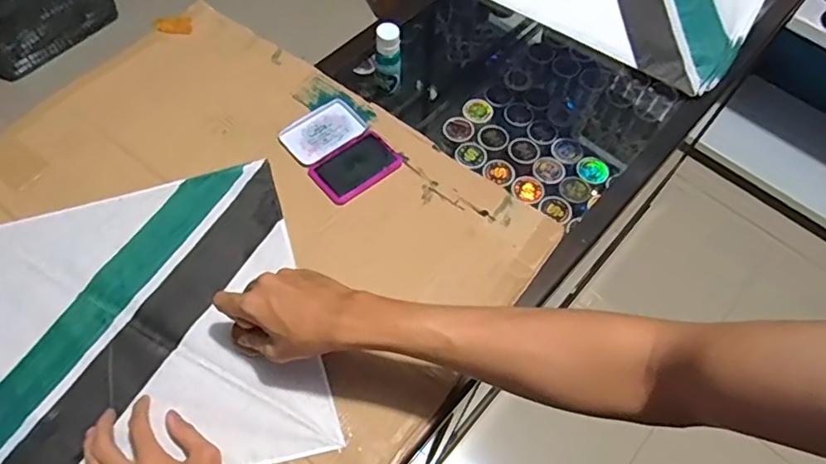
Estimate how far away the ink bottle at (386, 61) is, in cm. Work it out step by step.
Endpoints: (388, 21), (388, 92)
True span ≈ 9.0 cm
Apparent span = 92 - 21 = 71 px
Focal length ≈ 560 px
Distance from the camera = focal length · true span / apparent span = 560 · 9.0 / 71 = 71.0 cm
